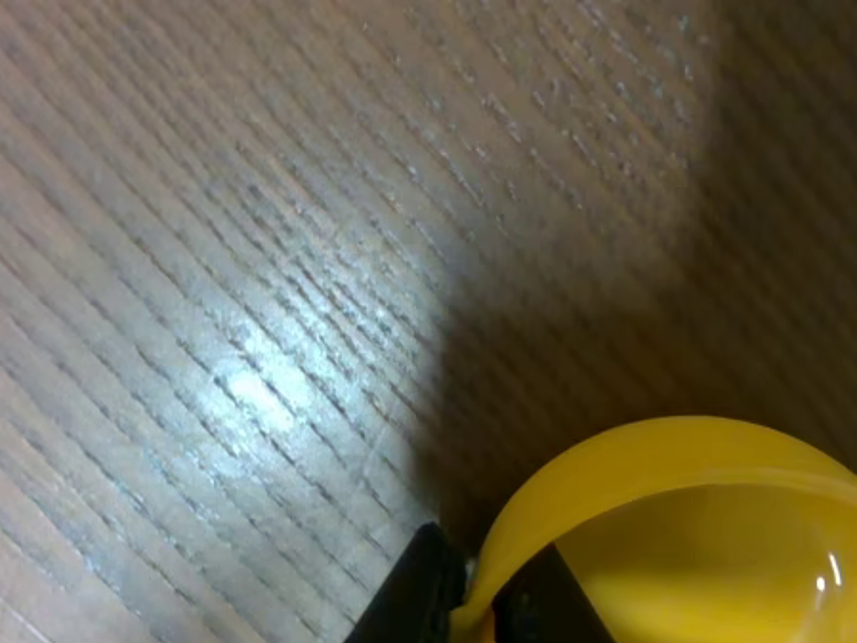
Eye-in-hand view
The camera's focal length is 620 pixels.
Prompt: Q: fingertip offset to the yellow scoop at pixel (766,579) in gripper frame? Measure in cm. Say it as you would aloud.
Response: five centimetres to the right, one centimetre down, zero centimetres forward

